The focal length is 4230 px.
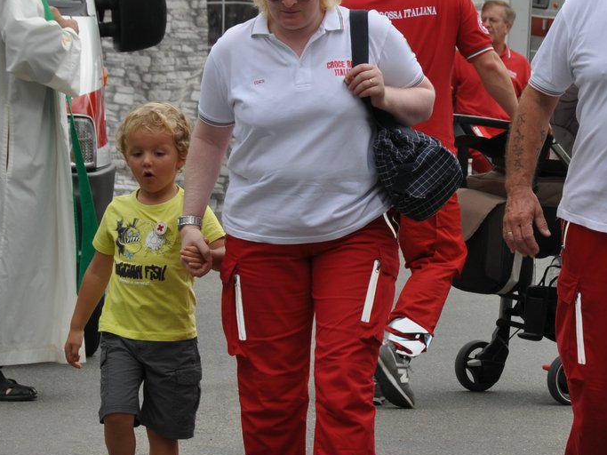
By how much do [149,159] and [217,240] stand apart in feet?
1.25

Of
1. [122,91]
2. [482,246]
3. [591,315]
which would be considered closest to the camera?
[591,315]

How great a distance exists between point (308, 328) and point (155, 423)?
0.59m

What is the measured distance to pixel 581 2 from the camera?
12040 millimetres

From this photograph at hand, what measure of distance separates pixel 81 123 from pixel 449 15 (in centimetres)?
180

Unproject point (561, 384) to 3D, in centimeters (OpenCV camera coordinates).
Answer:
(110, 67, 1805)

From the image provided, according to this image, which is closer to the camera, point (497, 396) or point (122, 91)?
point (497, 396)

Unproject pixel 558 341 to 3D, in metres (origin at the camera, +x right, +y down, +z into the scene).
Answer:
(0.73, 0.33, 12.16)

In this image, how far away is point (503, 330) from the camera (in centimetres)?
1848

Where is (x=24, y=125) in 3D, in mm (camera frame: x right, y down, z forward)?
(-1148, -419, 17458)

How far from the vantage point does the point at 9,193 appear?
17492mm

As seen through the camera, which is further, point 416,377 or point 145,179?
point 416,377

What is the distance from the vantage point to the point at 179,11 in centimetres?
3299

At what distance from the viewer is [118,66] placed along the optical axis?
109 ft

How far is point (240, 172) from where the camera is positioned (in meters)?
12.1

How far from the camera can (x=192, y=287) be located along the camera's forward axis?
40.9 feet

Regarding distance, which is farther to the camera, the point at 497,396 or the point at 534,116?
the point at 497,396

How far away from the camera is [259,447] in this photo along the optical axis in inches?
475

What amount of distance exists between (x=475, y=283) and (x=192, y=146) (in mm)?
5542

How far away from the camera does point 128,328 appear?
12.4m

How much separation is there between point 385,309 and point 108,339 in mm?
912

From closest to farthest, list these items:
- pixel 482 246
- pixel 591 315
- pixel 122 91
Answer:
pixel 591 315 < pixel 482 246 < pixel 122 91

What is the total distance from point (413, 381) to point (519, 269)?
105cm
